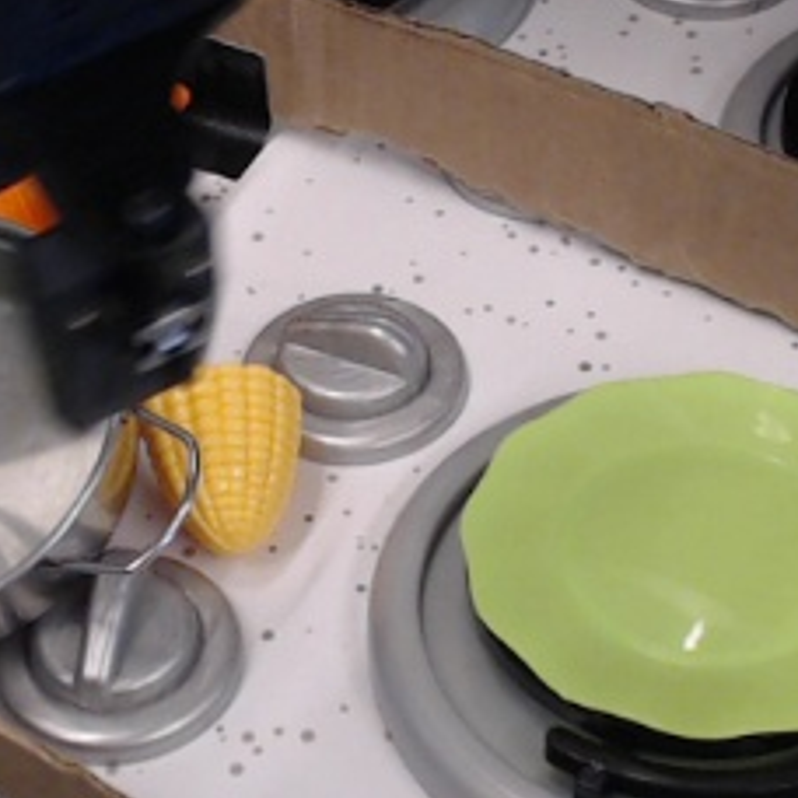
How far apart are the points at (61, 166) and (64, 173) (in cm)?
0.1
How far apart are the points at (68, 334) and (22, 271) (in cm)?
1.2
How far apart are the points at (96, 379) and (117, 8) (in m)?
0.065
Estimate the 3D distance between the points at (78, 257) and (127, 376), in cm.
4.4
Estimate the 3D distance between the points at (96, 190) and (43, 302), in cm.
2.3
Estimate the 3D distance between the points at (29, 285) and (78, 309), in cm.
1.0
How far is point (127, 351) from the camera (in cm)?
34.7
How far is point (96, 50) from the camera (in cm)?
31.5
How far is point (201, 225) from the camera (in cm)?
31.6
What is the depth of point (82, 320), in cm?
31.8
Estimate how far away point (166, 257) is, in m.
0.306
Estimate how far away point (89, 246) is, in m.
0.313
